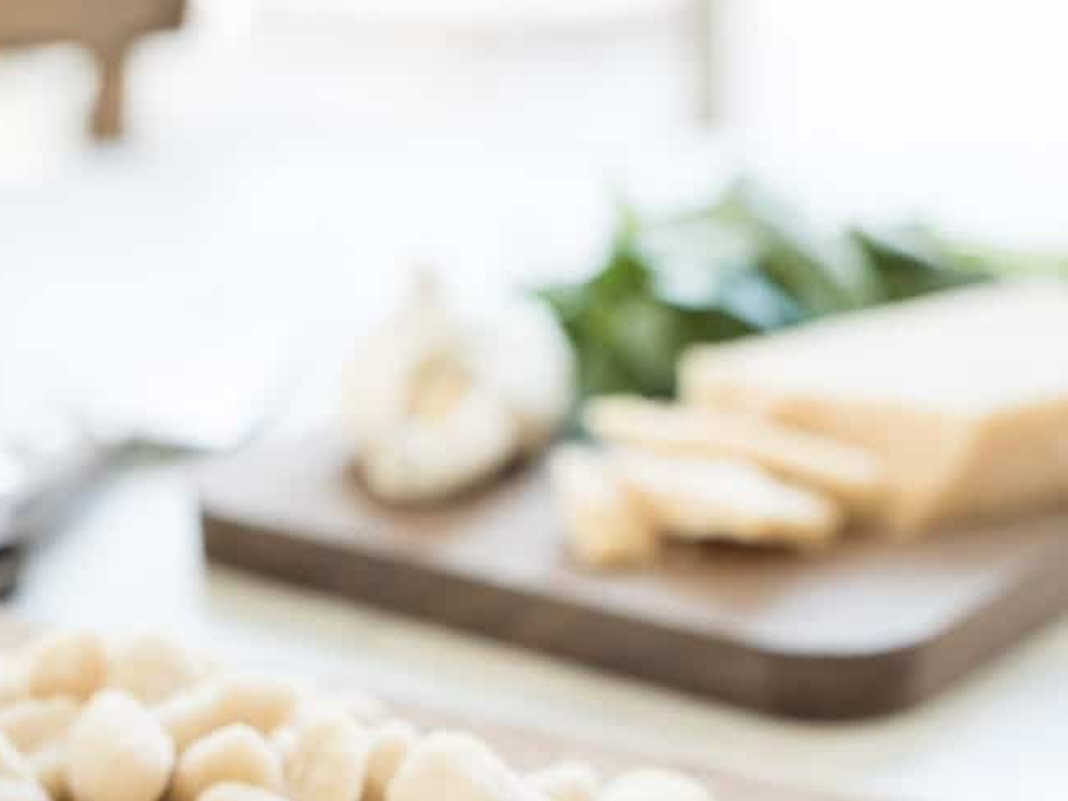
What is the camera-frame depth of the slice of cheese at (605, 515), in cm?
62.2
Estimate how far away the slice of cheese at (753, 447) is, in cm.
65.5
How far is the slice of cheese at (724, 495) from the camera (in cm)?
62.4
